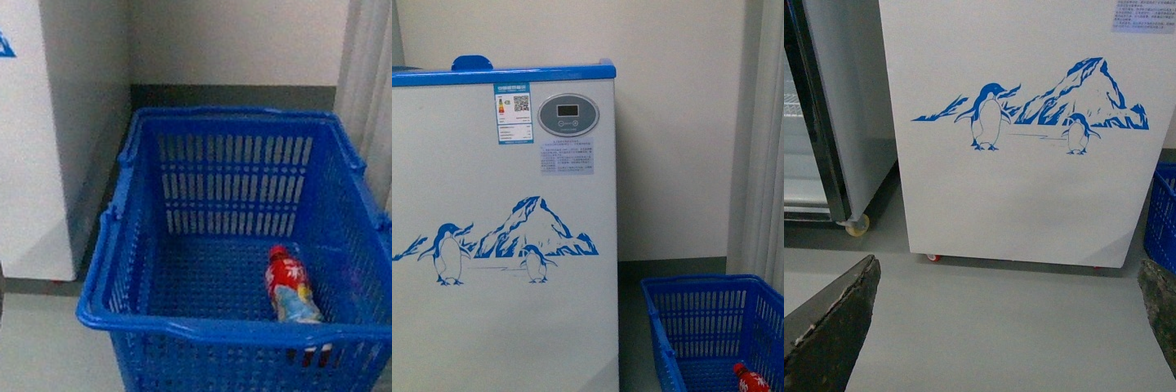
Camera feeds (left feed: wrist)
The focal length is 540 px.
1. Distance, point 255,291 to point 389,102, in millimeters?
358mm
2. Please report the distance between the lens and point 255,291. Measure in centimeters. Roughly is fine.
86cm
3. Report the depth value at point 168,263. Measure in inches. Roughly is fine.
36in
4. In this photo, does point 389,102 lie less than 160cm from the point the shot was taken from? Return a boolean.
true
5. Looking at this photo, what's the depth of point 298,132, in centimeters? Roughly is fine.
84cm
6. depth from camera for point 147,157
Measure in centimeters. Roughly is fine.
84cm
